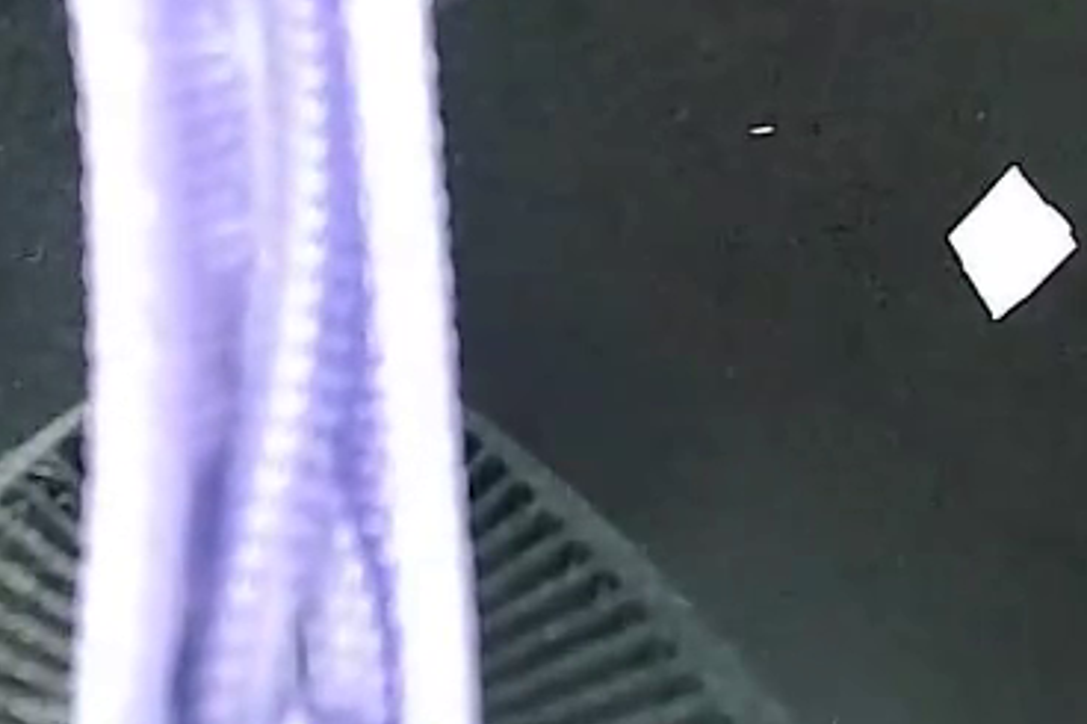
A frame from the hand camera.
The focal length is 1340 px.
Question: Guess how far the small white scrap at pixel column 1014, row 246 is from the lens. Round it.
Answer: 27 cm

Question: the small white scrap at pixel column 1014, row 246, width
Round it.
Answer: 2 cm

